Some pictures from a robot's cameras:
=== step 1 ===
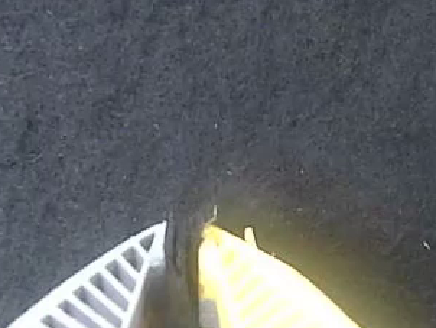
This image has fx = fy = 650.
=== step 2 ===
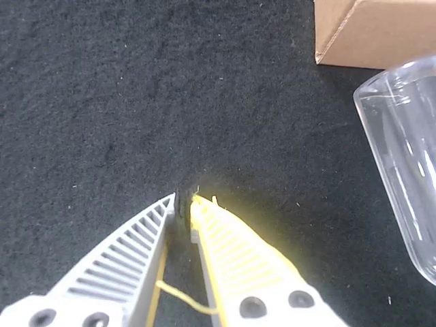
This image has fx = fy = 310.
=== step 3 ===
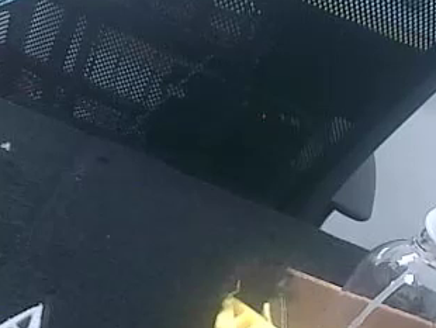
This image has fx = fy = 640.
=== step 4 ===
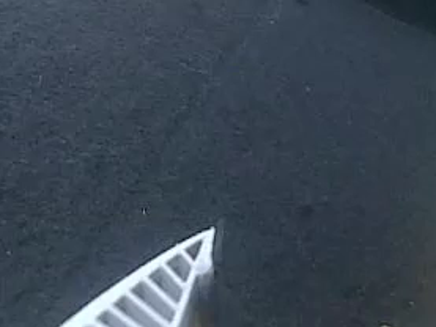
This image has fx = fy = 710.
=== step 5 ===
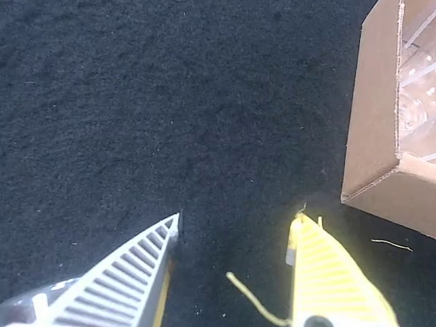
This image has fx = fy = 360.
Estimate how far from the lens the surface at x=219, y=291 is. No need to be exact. 16 centimeters.
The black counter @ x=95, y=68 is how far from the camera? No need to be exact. 19 centimeters.
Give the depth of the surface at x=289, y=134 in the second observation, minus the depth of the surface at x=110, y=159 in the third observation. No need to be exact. -27 centimeters.
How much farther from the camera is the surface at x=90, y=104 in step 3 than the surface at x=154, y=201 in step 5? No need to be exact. 45 centimeters.
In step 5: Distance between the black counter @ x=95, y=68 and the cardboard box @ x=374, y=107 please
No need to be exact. 15 centimeters.
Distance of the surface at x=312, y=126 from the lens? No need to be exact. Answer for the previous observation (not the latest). 31 centimeters.
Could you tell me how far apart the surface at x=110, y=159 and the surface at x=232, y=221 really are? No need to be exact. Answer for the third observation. 9 centimeters.
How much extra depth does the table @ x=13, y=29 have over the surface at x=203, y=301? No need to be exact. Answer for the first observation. 4 centimeters.
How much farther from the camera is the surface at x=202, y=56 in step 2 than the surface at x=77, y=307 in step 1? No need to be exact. 6 centimeters.
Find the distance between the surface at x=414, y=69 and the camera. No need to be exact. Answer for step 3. 54 centimeters.
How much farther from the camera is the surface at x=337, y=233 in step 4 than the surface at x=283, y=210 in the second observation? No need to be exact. 13 centimeters.
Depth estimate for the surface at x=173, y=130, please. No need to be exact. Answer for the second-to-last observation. 29 centimeters.
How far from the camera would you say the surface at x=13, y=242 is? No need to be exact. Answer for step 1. 15 centimeters.
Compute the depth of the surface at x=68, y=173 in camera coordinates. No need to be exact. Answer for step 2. 15 centimeters.
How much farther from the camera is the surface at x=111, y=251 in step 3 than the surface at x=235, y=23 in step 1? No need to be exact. 18 centimeters.
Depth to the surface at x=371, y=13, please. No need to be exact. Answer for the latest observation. 24 centimeters.
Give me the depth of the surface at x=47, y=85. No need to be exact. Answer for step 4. 29 centimeters.
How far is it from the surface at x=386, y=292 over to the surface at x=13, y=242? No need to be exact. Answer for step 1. 8 centimeters.
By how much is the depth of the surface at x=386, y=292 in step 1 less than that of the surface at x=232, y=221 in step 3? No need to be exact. 27 centimeters.
